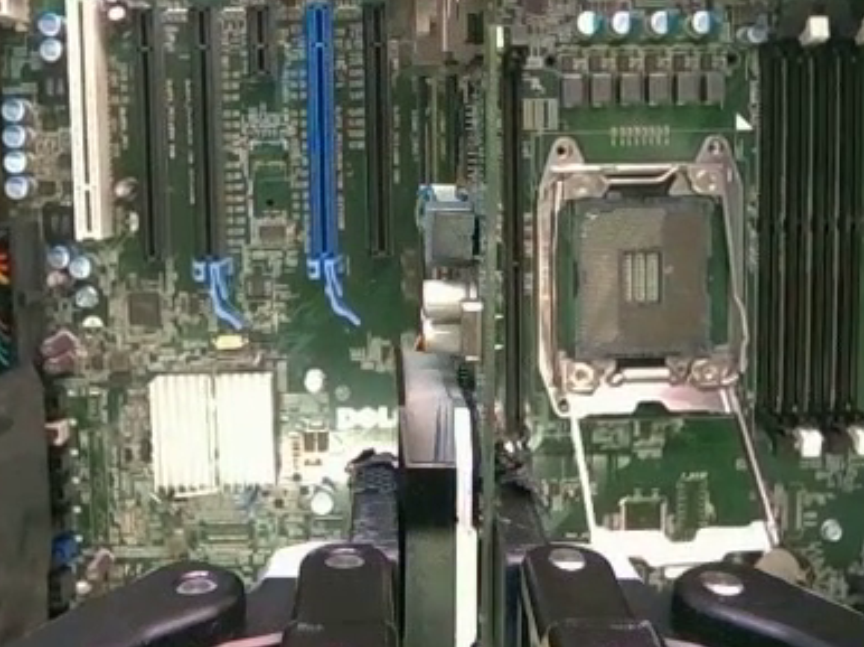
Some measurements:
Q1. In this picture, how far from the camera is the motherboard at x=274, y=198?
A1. The distance from the camera to the motherboard at x=274, y=198 is 321 millimeters.

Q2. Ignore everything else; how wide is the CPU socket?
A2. The real width of the CPU socket is roughly 76 millimeters.

